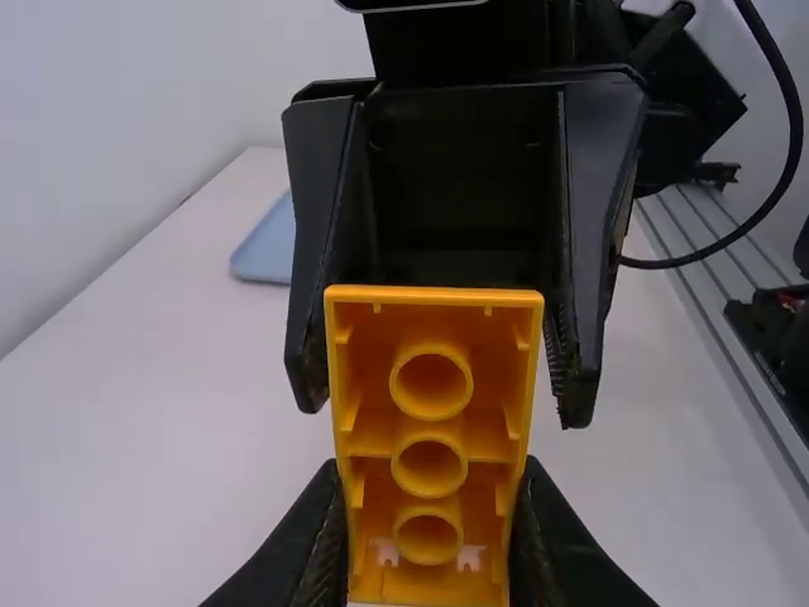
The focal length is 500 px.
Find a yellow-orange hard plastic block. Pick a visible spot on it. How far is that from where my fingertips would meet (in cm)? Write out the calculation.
Where the fingertips would meet: at (417, 487), depth ≈ 9.5 cm
Yellow-orange hard plastic block: at (434, 366), depth ≈ 8.4 cm
Ahead = object depth - fingertip depth = 8.4 - 9.5 = -1.1 cm
Right of the fingertips ≈ 0.3 cm
Down from the fingertips ≈ -2.5 cm
Straight-line distance = √(ahead² + right² + down²) = √((-1.1)² + 0.3² + (-2.5)²) = 2.7 cm
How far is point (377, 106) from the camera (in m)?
0.129
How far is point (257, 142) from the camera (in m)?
0.904
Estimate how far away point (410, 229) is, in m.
0.151
